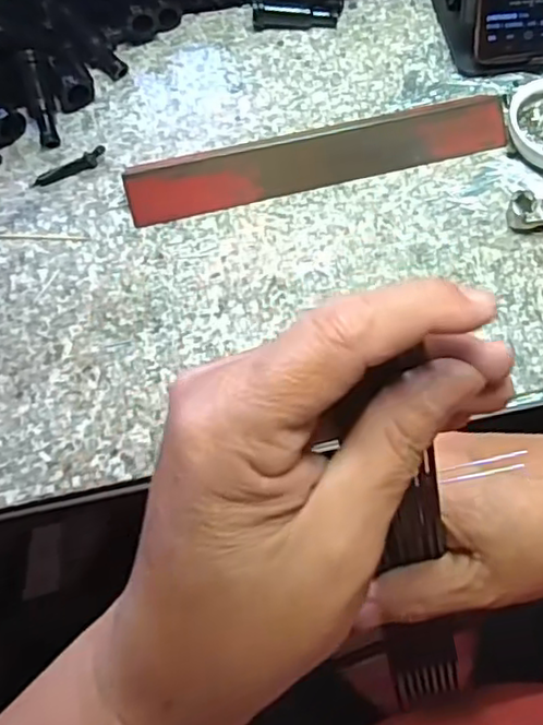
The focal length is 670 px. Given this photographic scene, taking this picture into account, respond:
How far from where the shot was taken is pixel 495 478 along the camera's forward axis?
277mm

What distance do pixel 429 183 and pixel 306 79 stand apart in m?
0.133

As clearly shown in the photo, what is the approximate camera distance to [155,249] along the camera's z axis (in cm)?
44.7

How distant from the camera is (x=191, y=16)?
1.709ft

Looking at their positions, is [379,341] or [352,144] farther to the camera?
[352,144]

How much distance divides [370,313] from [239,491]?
0.160 feet

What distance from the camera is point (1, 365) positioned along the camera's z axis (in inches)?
16.98

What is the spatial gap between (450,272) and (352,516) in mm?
277

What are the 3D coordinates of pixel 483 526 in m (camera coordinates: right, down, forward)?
(0.084, 0.062, 0.273)

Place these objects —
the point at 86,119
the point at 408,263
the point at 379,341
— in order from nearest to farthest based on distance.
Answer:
the point at 379,341 < the point at 408,263 < the point at 86,119

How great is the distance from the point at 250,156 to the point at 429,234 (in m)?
0.132

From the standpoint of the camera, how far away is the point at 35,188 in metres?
0.474

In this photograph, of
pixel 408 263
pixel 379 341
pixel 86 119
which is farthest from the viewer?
pixel 86 119

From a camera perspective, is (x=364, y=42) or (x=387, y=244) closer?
(x=387, y=244)

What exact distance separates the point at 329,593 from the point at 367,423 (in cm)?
4.0

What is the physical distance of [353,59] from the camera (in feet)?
1.606

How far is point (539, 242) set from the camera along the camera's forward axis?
41.9 centimetres

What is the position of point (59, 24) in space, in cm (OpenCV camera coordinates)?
(-15.8, -25.1, 48.8)

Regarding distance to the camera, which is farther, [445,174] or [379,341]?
[445,174]

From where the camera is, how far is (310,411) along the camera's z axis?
159mm

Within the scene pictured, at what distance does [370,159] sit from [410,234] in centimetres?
6.4

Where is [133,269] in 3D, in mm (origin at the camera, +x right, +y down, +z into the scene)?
(-85, -62, 444)

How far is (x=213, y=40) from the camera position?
1.671ft
